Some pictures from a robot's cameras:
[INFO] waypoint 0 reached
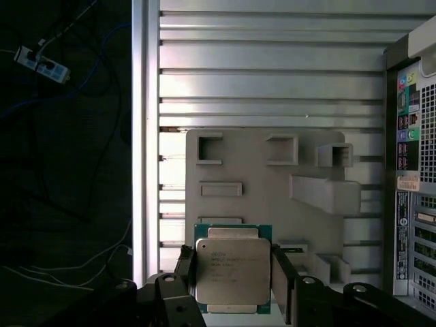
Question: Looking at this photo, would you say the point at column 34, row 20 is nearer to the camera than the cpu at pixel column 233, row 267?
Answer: no

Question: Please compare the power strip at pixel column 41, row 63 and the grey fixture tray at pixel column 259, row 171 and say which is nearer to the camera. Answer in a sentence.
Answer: From the camera's viewpoint, the closer of the power strip at pixel column 41, row 63 and the grey fixture tray at pixel column 259, row 171 is the grey fixture tray.

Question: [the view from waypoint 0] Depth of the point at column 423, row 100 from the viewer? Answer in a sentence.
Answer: Seen from the camera, the point at column 423, row 100 lies at a depth of 0.31 m.

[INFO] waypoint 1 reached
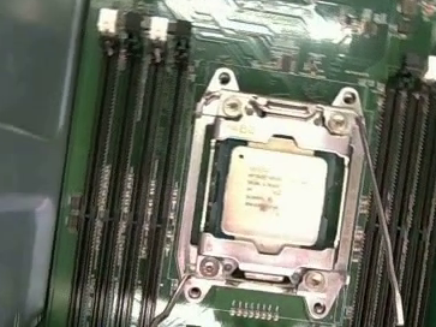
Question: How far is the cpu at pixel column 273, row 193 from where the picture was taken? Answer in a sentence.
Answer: The cpu at pixel column 273, row 193 lies at roughly 0.21 m from the camera.

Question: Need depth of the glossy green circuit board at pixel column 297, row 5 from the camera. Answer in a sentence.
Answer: From the viewpoint of this photo, the glossy green circuit board at pixel column 297, row 5 is 0.22 m away.

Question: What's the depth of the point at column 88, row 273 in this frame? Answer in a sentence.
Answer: Measured from the camera, the point at column 88, row 273 is 0.21 m away.

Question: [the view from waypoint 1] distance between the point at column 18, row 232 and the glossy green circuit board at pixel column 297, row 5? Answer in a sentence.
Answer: The 3D distance between the point at column 18, row 232 and the glossy green circuit board at pixel column 297, row 5 comes to 0.15 m.

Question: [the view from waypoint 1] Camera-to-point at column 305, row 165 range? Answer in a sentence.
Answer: The estimated depth of the point at column 305, row 165 from the camera is 0.21 m.

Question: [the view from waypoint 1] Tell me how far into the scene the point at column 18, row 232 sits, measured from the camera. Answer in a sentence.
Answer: The distance between the lens and the point at column 18, row 232 is 0.18 m.

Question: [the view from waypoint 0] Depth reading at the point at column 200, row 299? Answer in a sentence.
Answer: The point at column 200, row 299 lies at roughly 0.15 m from the camera.

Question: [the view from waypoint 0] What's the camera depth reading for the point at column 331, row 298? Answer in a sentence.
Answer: The z-distance from the camera to the point at column 331, row 298 is 0.10 m.

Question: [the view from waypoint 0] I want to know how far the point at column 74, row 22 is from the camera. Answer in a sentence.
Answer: The z-distance from the camera to the point at column 74, row 22 is 1.18 m.

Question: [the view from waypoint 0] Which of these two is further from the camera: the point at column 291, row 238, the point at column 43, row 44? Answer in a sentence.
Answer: In terms of distance to the camera, between the point at column 291, row 238 and the point at column 43, row 44 the larger belongs to the point at column 43, row 44.

